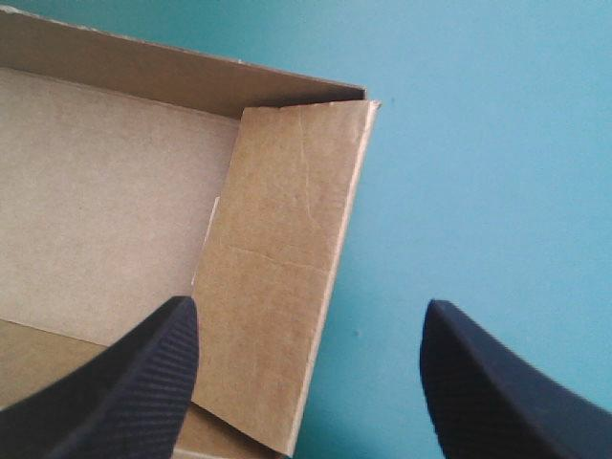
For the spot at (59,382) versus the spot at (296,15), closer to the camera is the spot at (59,382).
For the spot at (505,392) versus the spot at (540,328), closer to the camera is the spot at (505,392).
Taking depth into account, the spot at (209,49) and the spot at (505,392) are 33.3 cm apart.
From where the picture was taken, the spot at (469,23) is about 35.1 cm away.
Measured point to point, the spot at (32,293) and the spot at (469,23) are 36.6 cm apart.
